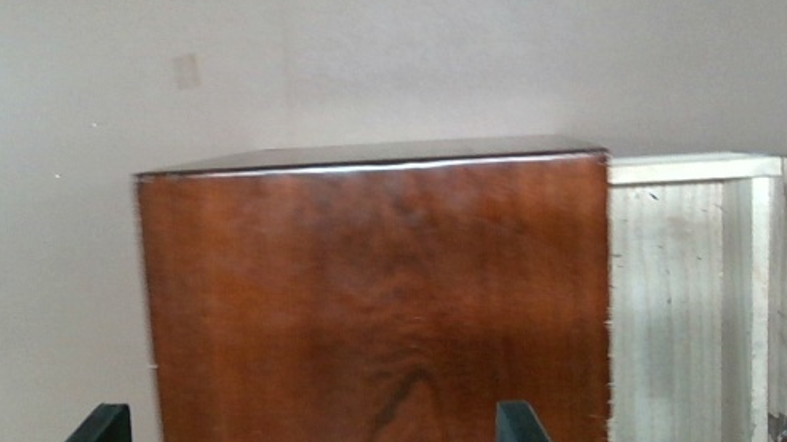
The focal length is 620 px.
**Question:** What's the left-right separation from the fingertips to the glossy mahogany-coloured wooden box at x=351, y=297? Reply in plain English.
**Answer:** The TCP must translate sideways to align with the glossy mahogany-coloured wooden box, by 9 millimeters right.

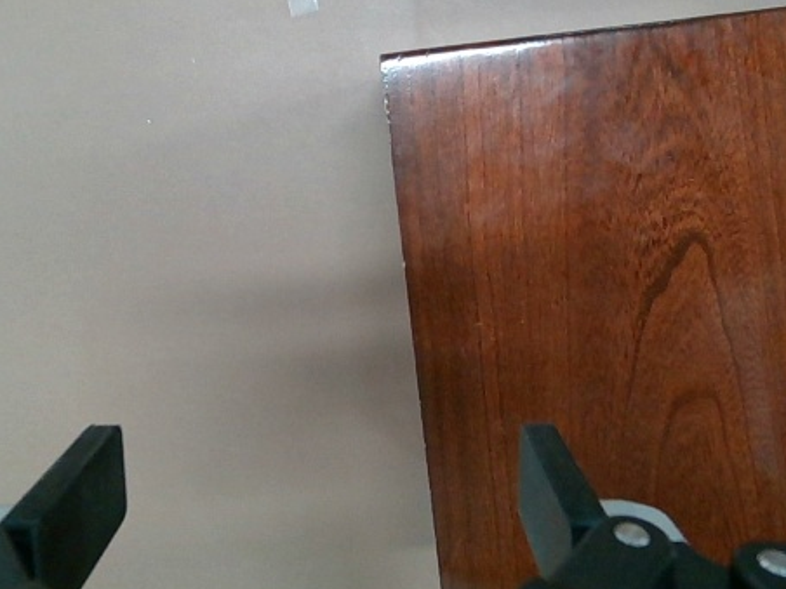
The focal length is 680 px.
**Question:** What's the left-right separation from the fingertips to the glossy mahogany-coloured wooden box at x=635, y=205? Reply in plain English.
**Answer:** The TCP must translate sideways to align with the glossy mahogany-coloured wooden box, by 155 millimeters right.

